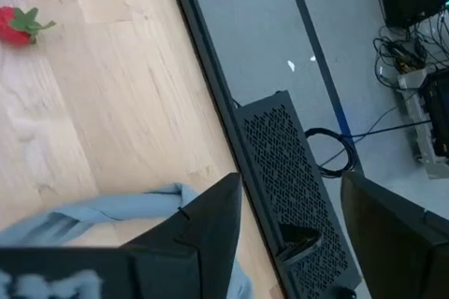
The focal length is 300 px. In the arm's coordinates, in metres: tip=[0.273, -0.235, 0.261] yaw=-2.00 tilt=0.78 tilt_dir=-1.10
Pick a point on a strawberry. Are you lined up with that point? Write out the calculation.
Strawberry: at (11, 24)
Spot straight below the gripper: (143, 194)
Offset right in the image ≈ -0.131 m
Offset up in the image ≈ 0.147 m
Image right, in the arm's axes = (cos(yaw), sin(yaw)) = (cos(-2.00), sin(-2.00)) = (-0.416, -0.909)
Image up, in the arm's axes = (-sin(yaw), cos(yaw)) = (0.909, -0.416)
Move = offset right · image right + offset up · image up = -0.131 · (-0.416, -0.909) + 0.147 · (0.909, -0.416) = (0.188, 0.058) m
Goal = tip + move = (0.273, -0.235) + (0.188, 0.058) = (0.461, -0.177) m
Distance to move = √(0.188² + 0.058²) = 0.197 m
Lined up (within 0.02 m)? 0.197 ≥ 0.02, so no
